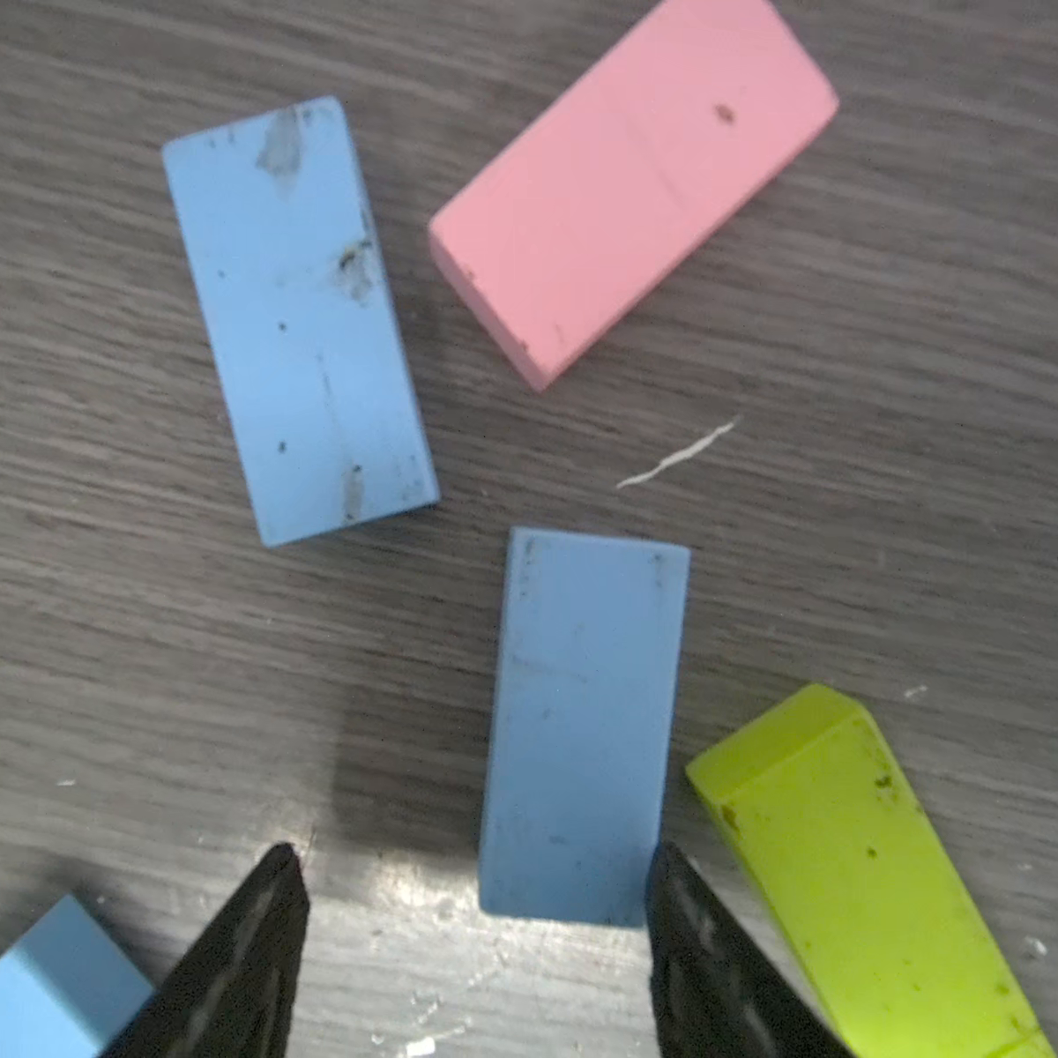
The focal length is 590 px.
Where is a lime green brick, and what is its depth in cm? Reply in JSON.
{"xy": [859, 871], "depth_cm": 9.5}
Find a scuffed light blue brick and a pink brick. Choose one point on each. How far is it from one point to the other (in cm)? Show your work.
Scuffed light blue brick: at (298, 322), depth ≈ 9.1 cm
Pink brick: at (630, 183), depth ≈ 8.7 cm
Difference across the image ≈ 5.3 cm
Depth difference = 9.1 - 8.7 = 0.4 cm
Straight-line distance = sqrt(difference across the image^2 + depth difference^2) = sqrt(5.3^2 + 0.4^2) = 5.3 cm
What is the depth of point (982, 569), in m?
0.108
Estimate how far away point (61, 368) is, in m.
0.108
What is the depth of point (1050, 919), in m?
0.111
